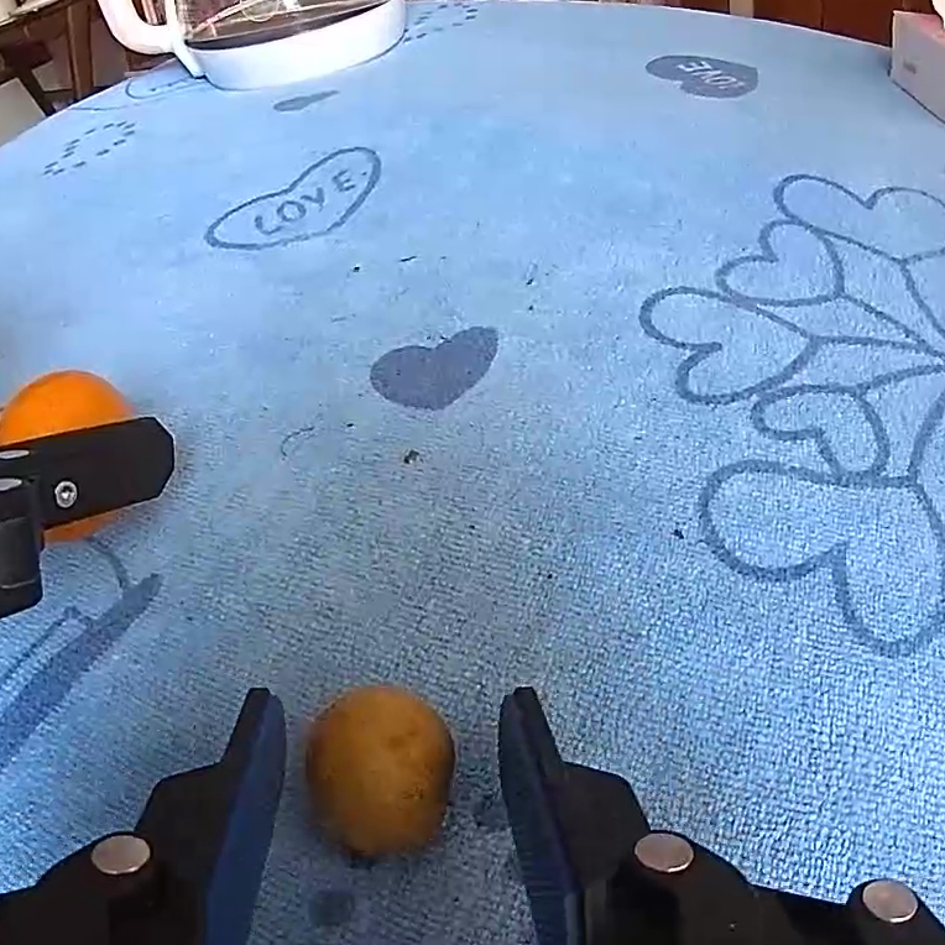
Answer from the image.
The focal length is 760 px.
For a two-finger grasp, how wide is the small brownish-green round fruit at (382, 751) (inches)? Just the number.
Answer:
0.9
Estimate how far from the lens the small brownish-green round fruit at (382, 751) is. I need it in inches. Just the number.
Answer:
4.5
